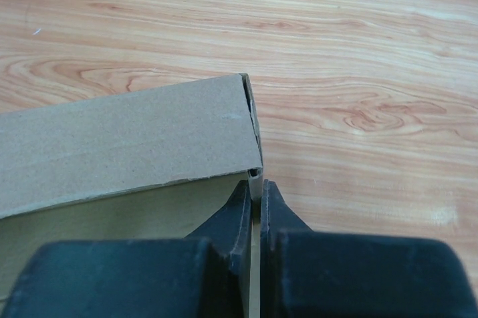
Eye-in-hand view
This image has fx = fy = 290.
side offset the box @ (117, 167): left 4.5 centimetres
